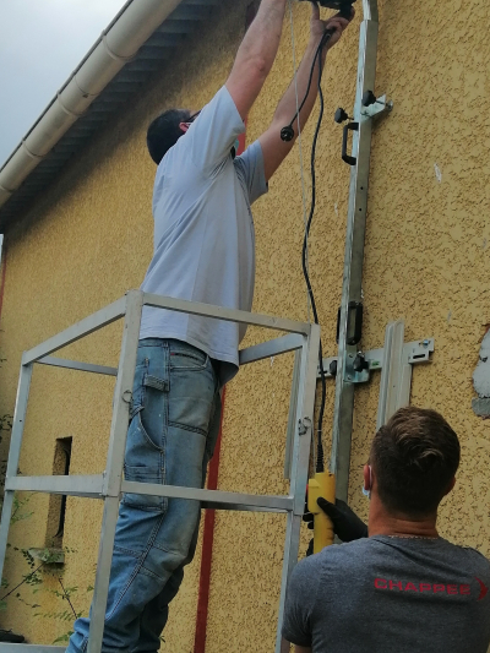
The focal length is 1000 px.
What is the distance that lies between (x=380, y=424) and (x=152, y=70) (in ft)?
11.8

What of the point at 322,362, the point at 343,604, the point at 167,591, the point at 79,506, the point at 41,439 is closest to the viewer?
the point at 343,604

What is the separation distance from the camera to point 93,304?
248 inches

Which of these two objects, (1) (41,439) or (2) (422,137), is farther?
(1) (41,439)

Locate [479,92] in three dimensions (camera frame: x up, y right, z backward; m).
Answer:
(0.61, 0.61, -2.61)

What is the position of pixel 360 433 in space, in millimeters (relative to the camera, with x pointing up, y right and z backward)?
(-309, 336, -2869)

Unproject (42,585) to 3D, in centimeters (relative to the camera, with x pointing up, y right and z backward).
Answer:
(-164, -129, -630)

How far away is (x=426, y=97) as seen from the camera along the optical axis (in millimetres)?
2846

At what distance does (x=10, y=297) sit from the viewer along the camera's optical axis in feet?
29.6

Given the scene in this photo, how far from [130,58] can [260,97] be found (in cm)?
145

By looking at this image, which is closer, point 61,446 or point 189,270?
point 189,270

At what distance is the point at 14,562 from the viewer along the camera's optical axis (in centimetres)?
737

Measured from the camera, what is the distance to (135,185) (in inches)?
230

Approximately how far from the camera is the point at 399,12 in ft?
10.0

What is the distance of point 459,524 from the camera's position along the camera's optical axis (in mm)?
2377

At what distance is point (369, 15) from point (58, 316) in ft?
14.7

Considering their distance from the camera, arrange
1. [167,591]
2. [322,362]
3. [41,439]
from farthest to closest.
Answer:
[41,439] > [322,362] > [167,591]

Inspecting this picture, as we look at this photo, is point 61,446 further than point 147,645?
Yes

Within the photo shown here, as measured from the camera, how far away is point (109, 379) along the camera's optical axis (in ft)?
18.3

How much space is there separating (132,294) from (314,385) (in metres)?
0.52

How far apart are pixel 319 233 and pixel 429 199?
71 centimetres

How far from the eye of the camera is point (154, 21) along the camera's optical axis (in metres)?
4.83

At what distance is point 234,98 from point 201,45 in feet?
8.20
